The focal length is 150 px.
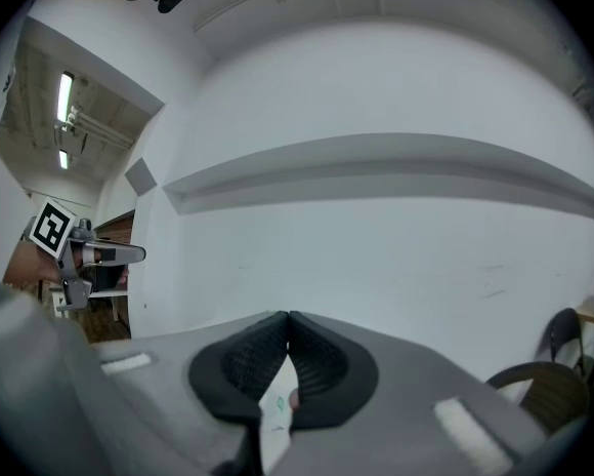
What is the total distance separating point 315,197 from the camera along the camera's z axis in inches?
24.08

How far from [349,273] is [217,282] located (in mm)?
619

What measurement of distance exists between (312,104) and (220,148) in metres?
0.446

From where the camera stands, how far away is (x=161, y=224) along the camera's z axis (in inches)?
30.40

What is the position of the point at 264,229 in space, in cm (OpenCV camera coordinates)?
(-14.1, -3.8, 66.3)

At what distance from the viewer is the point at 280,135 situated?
510 millimetres

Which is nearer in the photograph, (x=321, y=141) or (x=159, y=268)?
(x=321, y=141)

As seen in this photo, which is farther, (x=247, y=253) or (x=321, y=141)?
(x=247, y=253)

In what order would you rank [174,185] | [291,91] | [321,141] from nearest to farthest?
[321,141], [291,91], [174,185]

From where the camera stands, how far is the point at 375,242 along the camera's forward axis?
0.524 m

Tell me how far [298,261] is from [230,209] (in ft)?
1.430

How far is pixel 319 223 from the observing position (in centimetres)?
59.4

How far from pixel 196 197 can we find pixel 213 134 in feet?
1.320

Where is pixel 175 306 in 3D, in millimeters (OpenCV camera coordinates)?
(-791, 454, 801)

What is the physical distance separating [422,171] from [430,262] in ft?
1.137

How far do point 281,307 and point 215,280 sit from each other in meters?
0.375

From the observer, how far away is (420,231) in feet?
1.570

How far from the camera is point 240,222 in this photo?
0.709 meters

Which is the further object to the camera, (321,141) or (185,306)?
(185,306)

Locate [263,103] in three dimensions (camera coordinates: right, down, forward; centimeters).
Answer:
(-14.7, -62.9, 57.2)

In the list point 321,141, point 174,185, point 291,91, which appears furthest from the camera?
point 174,185

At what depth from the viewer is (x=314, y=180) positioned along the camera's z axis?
0.623 metres

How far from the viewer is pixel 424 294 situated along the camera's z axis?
44.6 cm
